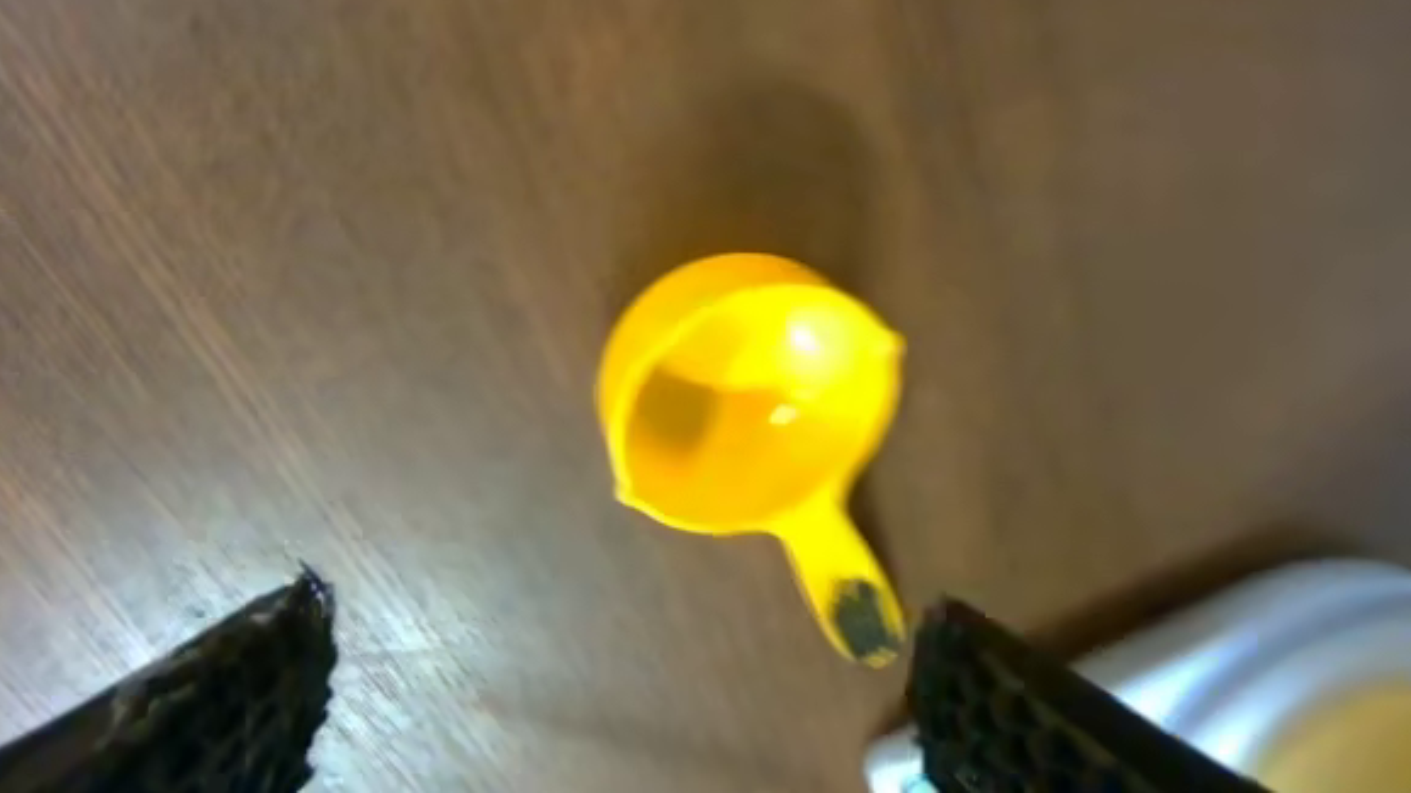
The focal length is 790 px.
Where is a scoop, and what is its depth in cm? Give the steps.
Pixel: (755, 392)
Edges: (725, 535), (878, 315)
Size in the image = √((878 − 725)² + (535 − 315)²) = 268 px
Physical size ≈ 6.2 cm
Distance from the camera = focal length × physical size ÷ size in the image = 790 × 6.2 ÷ 268 = 18.3 cm
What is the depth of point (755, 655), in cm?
24.2
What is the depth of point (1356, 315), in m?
0.24
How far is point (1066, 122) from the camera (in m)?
0.20
